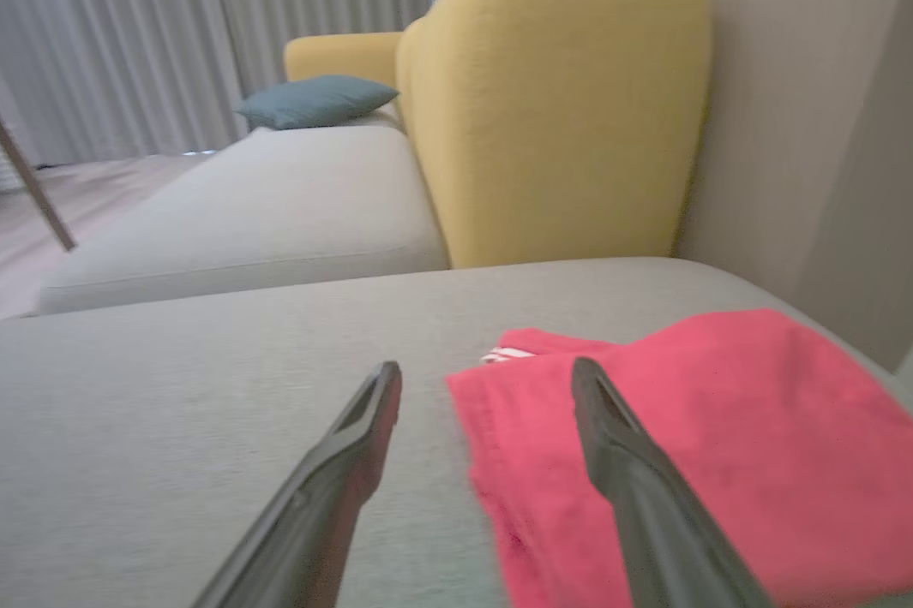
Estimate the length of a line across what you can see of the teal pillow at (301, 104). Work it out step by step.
Actual size ≈ 57.3 cm
Opposite edges: (242, 114), (394, 89)
Size in the image = √((394 − 242)² + (114 − 89)²) = 154 px
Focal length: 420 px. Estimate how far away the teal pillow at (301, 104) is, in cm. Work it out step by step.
Depth = focal length × actual size ÷ size in the image = 420 × 57.3 ÷ 154 = 156.3 cm
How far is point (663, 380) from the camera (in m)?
0.202
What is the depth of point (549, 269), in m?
0.430
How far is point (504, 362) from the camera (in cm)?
23.4
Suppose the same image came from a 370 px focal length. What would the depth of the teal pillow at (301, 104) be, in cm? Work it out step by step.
Depth = focal length × actual size ÷ size in the image = 370 × 57.3 ÷ 154 = 137.7 cm
